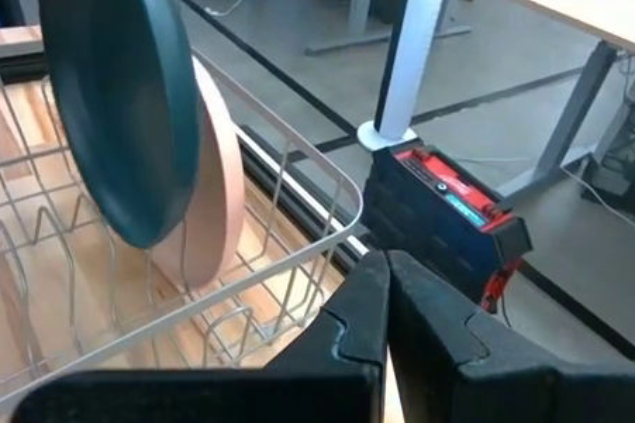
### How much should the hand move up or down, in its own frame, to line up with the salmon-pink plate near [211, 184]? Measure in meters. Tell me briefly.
You'd move 0.043m down.

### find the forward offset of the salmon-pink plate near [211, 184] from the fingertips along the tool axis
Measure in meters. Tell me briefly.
Something like 0.185m.

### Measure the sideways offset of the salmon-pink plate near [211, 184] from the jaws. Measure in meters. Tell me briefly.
It's 0.104m to the left.

